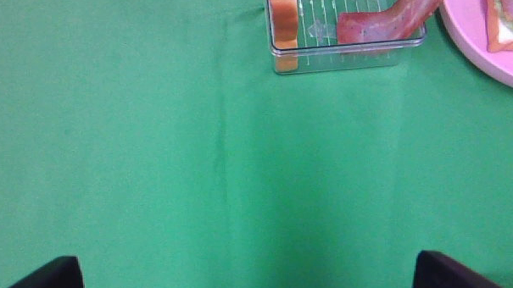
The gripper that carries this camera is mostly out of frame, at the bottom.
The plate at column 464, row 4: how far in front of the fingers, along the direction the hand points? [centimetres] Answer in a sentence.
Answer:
Looking down the gripper's axis, the fingertips are behind the plate at column 464, row 4 by 33.2 cm.
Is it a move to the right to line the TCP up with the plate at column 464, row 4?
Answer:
yes
